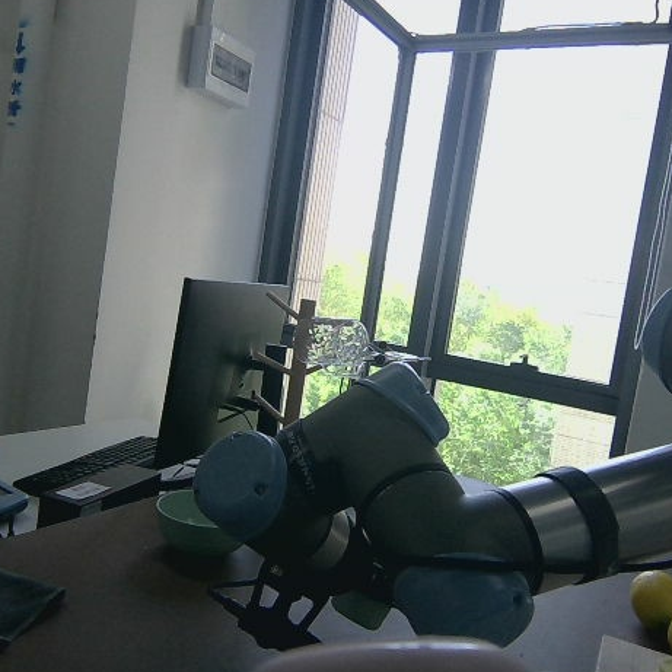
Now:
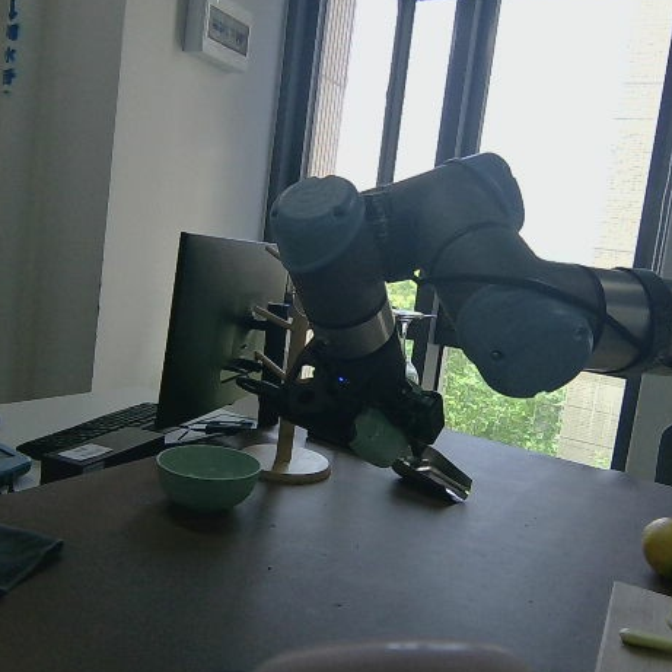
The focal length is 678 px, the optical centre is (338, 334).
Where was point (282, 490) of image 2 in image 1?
hidden
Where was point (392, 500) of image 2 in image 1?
hidden
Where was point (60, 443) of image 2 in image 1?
[57, 480]
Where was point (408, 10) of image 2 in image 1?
[409, 62]
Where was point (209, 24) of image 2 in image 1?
[212, 61]
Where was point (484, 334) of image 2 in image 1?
moved
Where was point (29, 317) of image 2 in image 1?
[26, 344]
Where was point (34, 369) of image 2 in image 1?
[28, 396]
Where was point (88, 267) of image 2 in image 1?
[86, 296]
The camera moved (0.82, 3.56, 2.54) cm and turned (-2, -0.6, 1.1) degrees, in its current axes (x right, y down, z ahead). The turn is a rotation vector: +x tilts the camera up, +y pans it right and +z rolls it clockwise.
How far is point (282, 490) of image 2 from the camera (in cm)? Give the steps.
Match in image 1: hidden, so can't triangulate
Depth by eye: about 96.4 cm
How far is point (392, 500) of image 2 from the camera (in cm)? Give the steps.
Match in image 1: hidden, so can't triangulate
Depth by eye: about 98.1 cm
